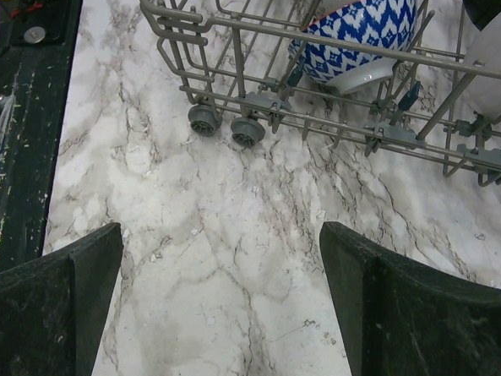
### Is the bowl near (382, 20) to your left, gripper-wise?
no

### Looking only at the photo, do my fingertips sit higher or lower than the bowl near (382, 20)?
lower

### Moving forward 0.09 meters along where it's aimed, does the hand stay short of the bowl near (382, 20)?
yes

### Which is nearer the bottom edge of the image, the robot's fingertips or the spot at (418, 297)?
the spot at (418, 297)

